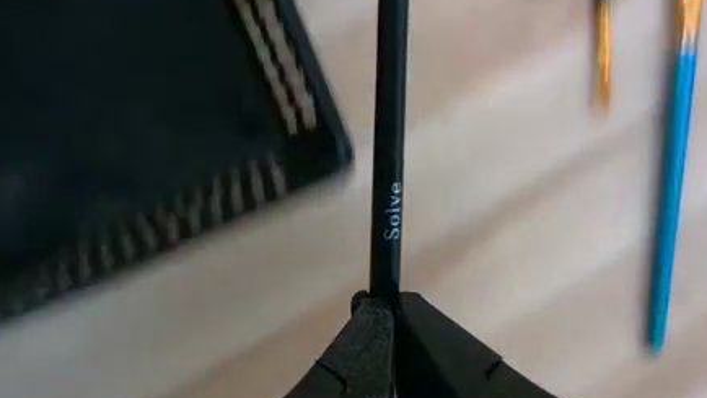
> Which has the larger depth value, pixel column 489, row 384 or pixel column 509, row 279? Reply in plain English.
Probably pixel column 509, row 279.
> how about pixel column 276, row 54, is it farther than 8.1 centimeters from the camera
yes
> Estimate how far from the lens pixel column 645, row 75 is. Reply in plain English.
It's about 21.6 centimeters away.
